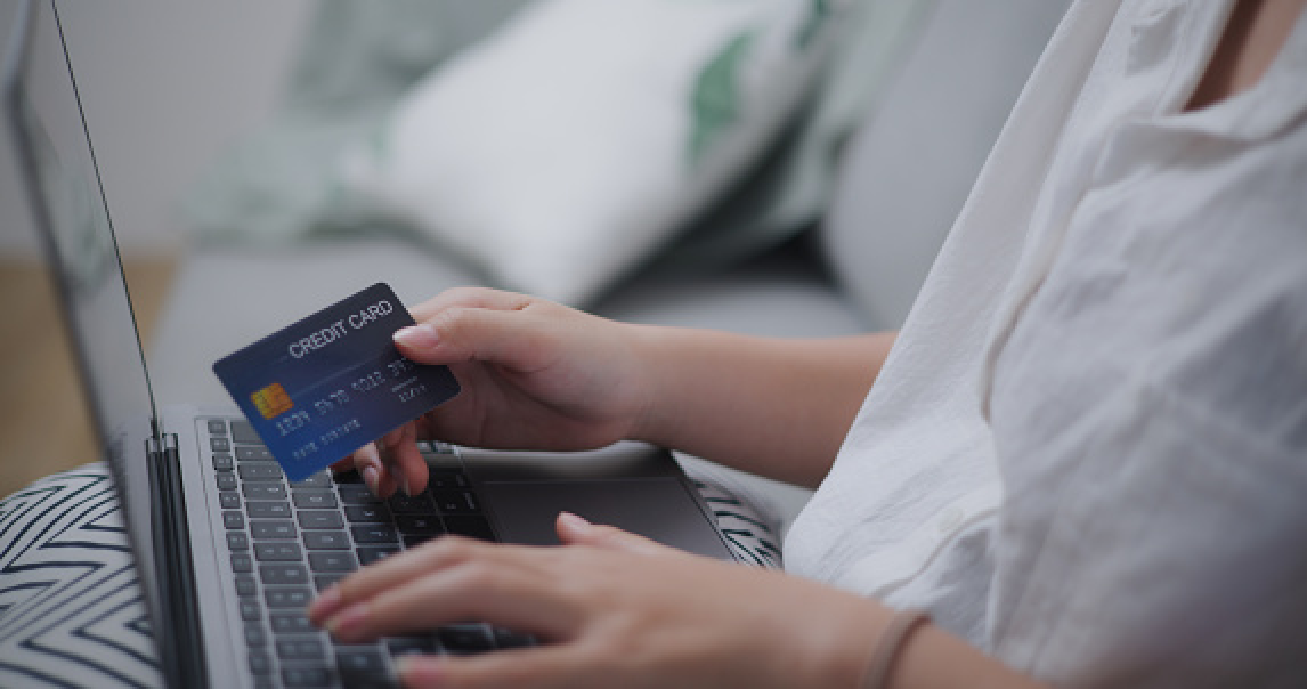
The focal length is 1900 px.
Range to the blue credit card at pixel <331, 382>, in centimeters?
76.1 centimeters
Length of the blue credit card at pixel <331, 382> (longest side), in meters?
0.083 meters
